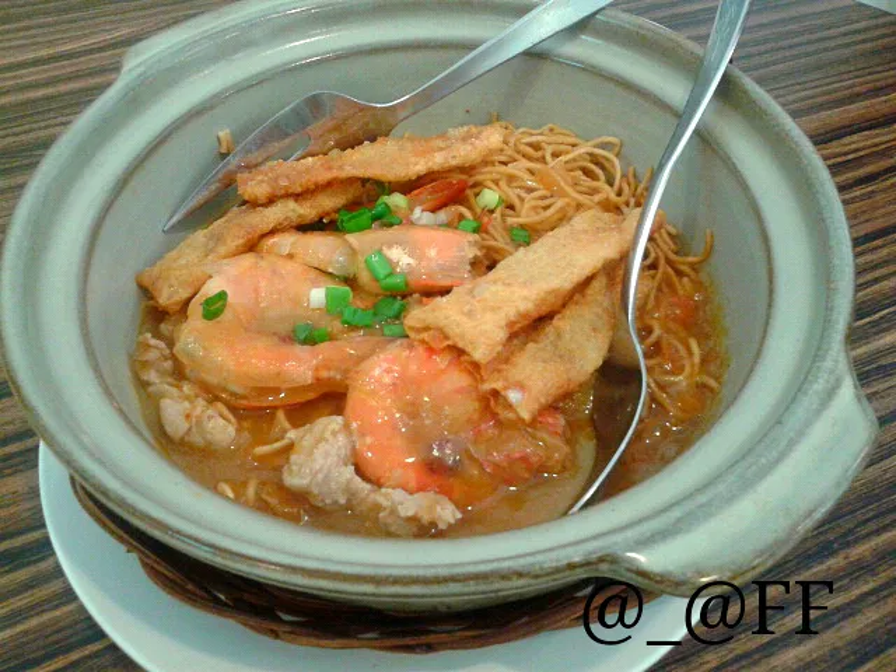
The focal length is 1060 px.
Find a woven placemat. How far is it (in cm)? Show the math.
Location: (332, 613)
Edge pixels: (84, 508), (647, 597)
Size in the image = √((647 − 84)² + (597 − 508)²) = 570 px
True size ≈ 12.3 cm
Distance = focal length × true size / size in the image = 1060 × 12.3 / 570 = 22.9 cm
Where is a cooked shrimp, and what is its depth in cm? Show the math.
Location: (436, 429)
Edge pixels: (349, 387), (562, 468)
Size in the image = √((562 − 349)² + (468 − 387)²) = 228 px
True size ≈ 5.5 cm
Distance = focal length × true size / size in the image = 1060 × 5.5 / 228 = 25.6 cm
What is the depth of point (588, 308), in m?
0.272
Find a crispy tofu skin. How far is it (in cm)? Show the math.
Location: (374, 161)
Edge pixels: (240, 186), (503, 139)
Size in the image = √((503 − 240)² + (186 − 139)²) = 267 px
True size ≈ 7.7 cm
Distance = focal length × true size / size in the image = 1060 × 7.7 / 267 = 30.6 cm
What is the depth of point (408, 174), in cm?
30.3
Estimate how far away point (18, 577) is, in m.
0.258
